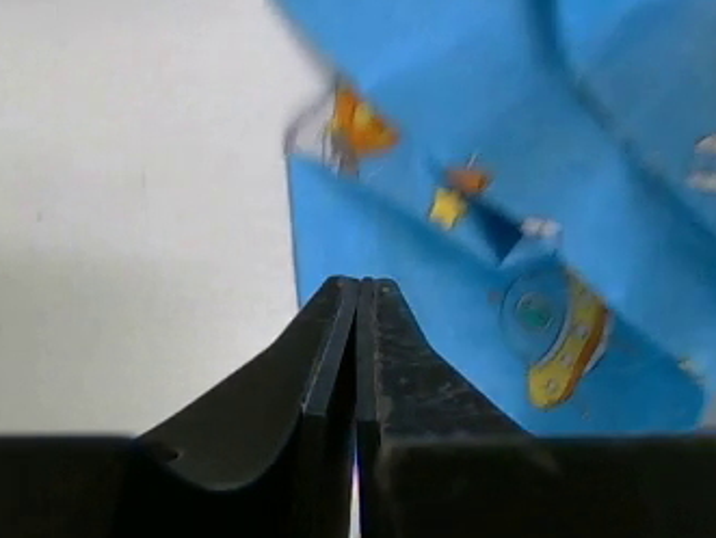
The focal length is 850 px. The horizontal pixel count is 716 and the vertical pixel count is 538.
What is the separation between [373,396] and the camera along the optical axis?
0.09m

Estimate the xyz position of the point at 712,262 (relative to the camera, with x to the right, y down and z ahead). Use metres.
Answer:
(0.112, -0.002, 0.262)

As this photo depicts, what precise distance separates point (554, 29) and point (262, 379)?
0.22 meters

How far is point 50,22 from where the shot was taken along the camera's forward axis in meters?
0.27

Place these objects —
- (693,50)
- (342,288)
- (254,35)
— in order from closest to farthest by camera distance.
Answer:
(342,288)
(693,50)
(254,35)

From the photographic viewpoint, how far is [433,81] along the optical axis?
0.29 m

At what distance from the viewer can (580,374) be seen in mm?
306

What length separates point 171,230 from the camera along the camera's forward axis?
29.1 cm

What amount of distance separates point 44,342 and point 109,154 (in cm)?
6.8

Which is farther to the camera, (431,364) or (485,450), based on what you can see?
(431,364)

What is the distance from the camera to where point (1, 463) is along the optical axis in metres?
0.04

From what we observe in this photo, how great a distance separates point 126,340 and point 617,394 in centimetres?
17.4

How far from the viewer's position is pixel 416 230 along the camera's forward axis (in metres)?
0.30

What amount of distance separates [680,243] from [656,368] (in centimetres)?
5.3

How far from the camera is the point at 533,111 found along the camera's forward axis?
28.4 centimetres

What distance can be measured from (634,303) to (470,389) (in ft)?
0.62

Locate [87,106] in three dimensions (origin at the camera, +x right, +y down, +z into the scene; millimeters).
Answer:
(-88, -53, 277)

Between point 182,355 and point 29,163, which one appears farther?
point 182,355

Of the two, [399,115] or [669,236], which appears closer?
[669,236]

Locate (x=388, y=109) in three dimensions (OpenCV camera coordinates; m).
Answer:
(0.011, -0.055, 0.288)

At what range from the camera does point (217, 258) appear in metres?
0.30

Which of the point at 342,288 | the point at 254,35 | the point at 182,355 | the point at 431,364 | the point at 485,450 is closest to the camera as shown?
the point at 485,450

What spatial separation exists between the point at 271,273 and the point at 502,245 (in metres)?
0.08
